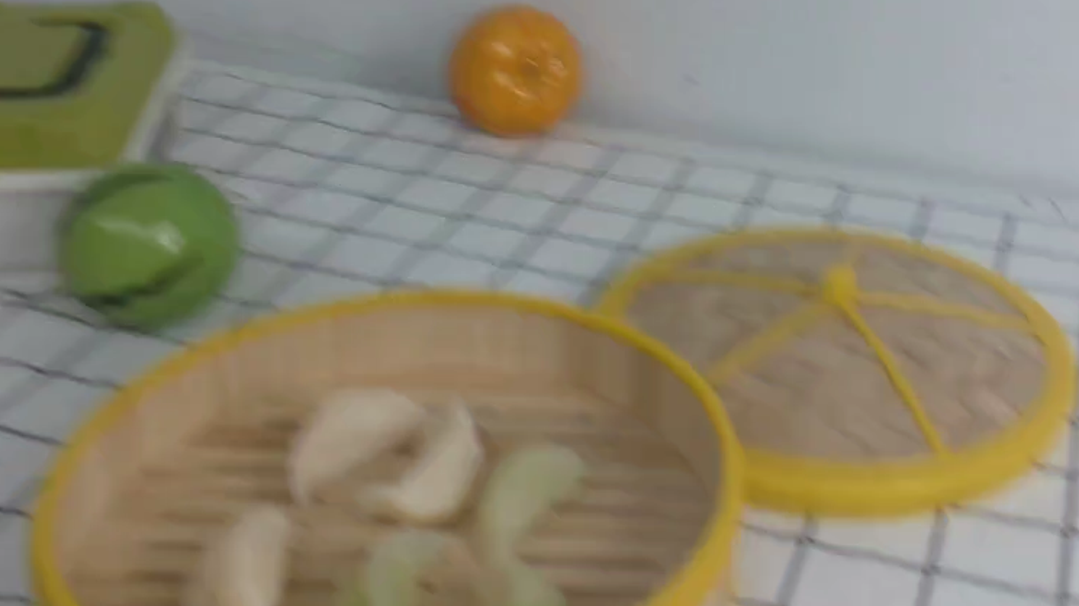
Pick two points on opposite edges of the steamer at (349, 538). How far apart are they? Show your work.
True size ≈ 21.3 cm
Edges: (31, 538), (738, 538)
Size in pixels = 738 - 31 = 707 px
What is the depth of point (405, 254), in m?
0.672
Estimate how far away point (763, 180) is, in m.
0.763
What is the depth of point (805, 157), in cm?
78.9
